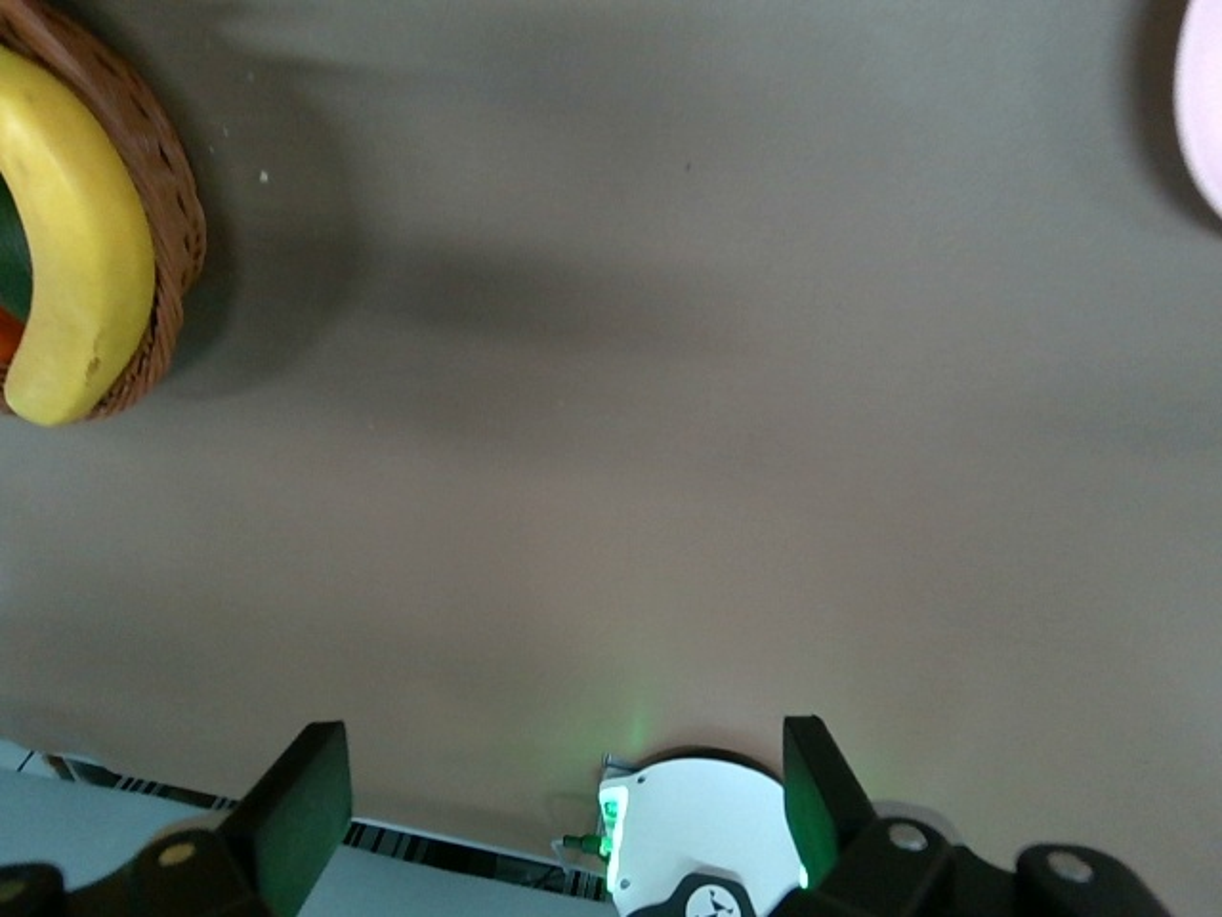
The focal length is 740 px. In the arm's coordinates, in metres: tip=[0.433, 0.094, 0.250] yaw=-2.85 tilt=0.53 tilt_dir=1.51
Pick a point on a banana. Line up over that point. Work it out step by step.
Banana: at (62, 167)
Where the gripper would land: (688, 295)
Offset right in the picture ≈ -0.222 m
Offset up in the picture ≈ 0.079 m
Picture right, in the arm's axes = (cos(yaw), sin(yaw)) = (cos(-2.85), sin(-2.85)) = (-0.958, -0.287)
Picture up, in the arm's axes = (-sin(yaw), cos(yaw)) = (0.287, -0.958)
Move = offset right × picture right + offset up × picture up = -0.222 × (-0.958, -0.287) + 0.079 × (0.287, -0.958) = (0.235, -0.012) m
Goal = tip + move = (0.433, 0.094) + (0.235, -0.012) = (0.668, 0.082) m
Distance to move = √(0.235² + (-0.012)²) = 0.235 m
Lined up before the move (within 0.02 m)? 0.235 ≥ 0.02, so no
